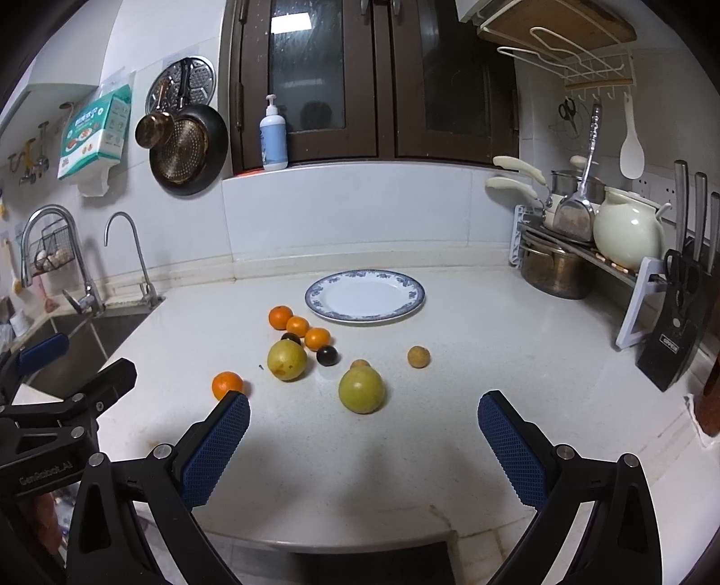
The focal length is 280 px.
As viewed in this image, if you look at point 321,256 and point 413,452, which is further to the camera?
point 321,256

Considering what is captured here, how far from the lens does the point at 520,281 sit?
574 mm

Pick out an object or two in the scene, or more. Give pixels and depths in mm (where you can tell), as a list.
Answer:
- soap bottle [273, 135]: 493 mm
- cream kettle [628, 230]
- knife block [675, 342]
- blue-rimmed white plate [366, 296]: 514 mm

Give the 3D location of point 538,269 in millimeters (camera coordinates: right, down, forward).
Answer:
(379, -87, 514)

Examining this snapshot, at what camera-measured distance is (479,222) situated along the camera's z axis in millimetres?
621

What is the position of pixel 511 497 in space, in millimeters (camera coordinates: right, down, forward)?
(127, 163, 174)

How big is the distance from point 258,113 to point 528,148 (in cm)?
68.6

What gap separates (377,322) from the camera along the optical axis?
43.8cm

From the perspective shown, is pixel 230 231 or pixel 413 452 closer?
pixel 413 452

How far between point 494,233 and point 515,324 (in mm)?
319

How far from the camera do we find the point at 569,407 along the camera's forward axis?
0.251 metres

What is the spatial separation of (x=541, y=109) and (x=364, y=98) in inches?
18.01

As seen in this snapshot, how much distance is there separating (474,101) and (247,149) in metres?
0.586

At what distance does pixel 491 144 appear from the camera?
57.7cm

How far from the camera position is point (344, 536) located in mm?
159

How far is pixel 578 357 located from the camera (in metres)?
0.326

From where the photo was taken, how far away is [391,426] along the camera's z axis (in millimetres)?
261

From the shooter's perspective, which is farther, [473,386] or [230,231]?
[230,231]
